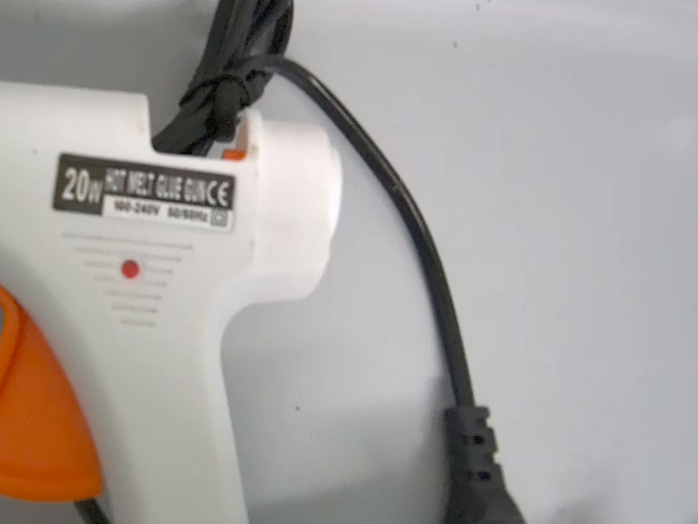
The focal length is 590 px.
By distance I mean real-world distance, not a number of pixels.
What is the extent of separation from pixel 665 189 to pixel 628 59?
4.0 cm

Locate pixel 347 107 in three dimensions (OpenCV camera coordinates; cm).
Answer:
(-0.2, -3.9, 16.5)

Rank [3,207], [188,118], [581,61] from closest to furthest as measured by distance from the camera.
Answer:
[3,207] → [188,118] → [581,61]

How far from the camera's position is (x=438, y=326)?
0.557 feet

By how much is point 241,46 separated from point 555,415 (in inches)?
4.94

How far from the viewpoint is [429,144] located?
0.177 m

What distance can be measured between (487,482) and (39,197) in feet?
0.410

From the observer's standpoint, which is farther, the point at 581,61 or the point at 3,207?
the point at 581,61

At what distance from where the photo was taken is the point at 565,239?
19.8 centimetres

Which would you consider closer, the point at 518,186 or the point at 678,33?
the point at 518,186

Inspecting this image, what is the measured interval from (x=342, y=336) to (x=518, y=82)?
9.4cm

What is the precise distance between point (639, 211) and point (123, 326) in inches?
6.94

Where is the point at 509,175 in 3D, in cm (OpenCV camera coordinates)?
(4.2, -2.3, 19.1)

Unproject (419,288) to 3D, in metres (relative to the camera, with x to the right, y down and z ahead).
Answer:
(0.016, 0.006, 0.168)

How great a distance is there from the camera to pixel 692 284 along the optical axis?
0.221 meters

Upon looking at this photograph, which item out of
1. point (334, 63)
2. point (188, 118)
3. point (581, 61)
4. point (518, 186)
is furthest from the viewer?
point (581, 61)

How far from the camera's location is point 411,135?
0.572 feet

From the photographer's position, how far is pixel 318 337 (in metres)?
0.151

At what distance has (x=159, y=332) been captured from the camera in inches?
3.45

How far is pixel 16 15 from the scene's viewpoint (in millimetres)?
115

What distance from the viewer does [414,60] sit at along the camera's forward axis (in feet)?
0.584

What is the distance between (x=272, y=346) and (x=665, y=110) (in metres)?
0.156

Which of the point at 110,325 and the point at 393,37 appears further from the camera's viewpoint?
the point at 393,37
